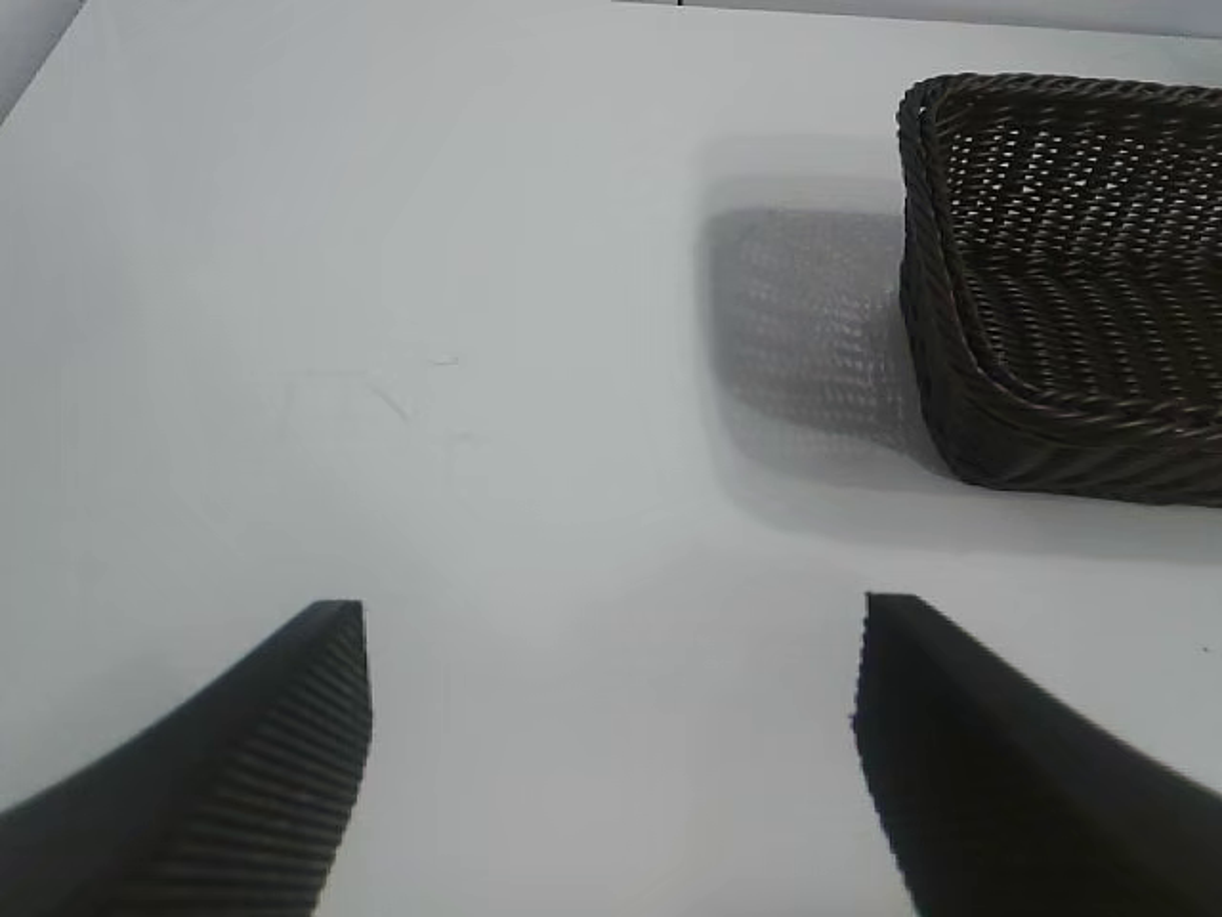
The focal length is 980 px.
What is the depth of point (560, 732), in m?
0.36
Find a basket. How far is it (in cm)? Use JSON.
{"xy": [1062, 272], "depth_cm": 52.0}
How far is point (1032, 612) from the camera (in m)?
0.40
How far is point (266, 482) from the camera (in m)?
0.41
